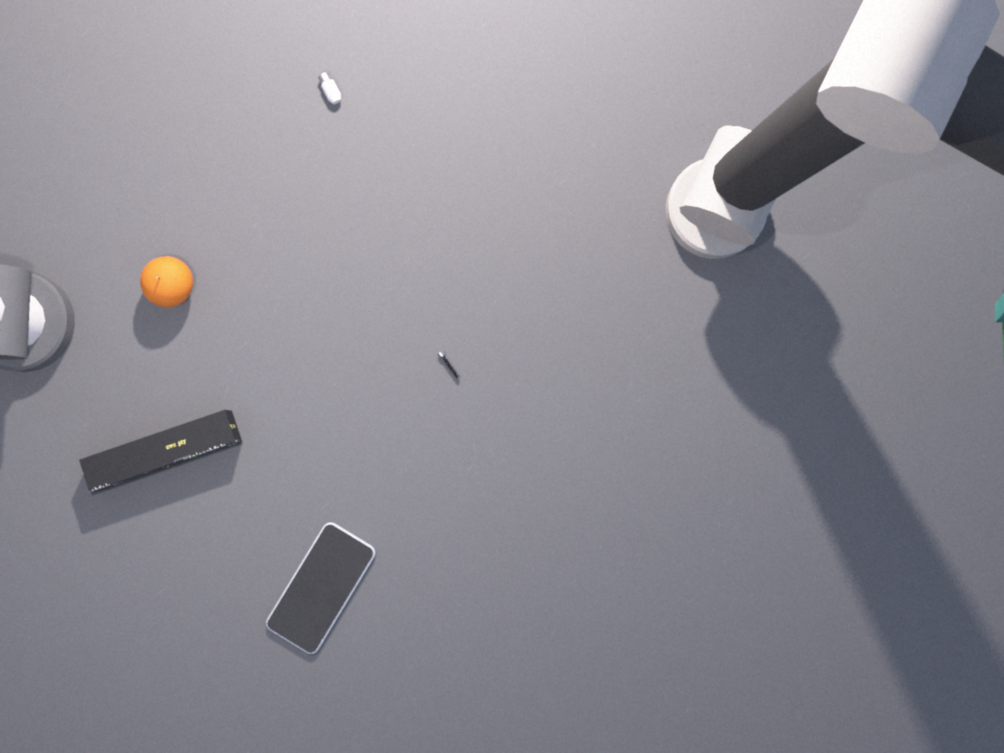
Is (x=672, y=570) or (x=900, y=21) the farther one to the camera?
(x=672, y=570)

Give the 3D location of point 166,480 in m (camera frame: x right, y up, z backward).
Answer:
(-0.443, -0.138, -1.460)

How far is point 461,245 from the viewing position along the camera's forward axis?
1.480 meters

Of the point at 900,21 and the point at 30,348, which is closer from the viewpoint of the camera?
the point at 900,21

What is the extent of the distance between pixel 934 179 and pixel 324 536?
0.943 metres

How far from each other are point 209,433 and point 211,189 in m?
0.331

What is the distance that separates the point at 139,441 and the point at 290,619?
0.301 m

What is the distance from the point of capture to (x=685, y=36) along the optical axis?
1.499 metres

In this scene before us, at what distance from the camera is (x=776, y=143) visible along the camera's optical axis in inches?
42.25

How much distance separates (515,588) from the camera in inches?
57.11

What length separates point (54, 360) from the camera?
1460 millimetres

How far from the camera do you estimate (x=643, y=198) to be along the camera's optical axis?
4.871ft

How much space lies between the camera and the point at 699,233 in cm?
144.6

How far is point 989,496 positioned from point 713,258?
1.576 feet

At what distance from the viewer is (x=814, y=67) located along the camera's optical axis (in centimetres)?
149.7

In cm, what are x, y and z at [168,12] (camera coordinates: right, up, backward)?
(-45.3, 49.4, -150.1)

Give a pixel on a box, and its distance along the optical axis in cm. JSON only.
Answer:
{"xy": [160, 450], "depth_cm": 142.3}
